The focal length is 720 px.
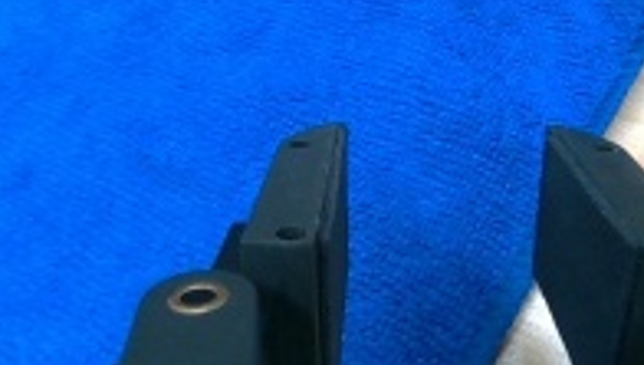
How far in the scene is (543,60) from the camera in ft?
0.491

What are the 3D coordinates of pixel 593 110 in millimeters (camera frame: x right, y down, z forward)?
(56, -15, 141)

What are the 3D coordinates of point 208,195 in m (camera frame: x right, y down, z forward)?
(-0.023, 0.003, 0.149)

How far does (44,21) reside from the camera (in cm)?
18.6

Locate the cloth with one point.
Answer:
[24, 14]

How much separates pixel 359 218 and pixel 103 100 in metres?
0.069

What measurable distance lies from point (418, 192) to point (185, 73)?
0.209 ft

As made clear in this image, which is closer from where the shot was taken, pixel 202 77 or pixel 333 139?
pixel 333 139

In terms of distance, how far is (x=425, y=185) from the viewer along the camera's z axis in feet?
0.461

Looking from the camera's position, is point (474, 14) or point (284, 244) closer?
point (284, 244)

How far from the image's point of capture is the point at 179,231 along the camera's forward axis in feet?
0.477

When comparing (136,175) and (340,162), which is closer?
(340,162)

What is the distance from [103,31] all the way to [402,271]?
100 millimetres

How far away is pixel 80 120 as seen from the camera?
0.166 m

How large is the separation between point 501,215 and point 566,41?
45 millimetres

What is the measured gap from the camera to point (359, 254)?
5.30 inches

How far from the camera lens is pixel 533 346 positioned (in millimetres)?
121

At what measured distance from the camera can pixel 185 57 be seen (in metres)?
0.171
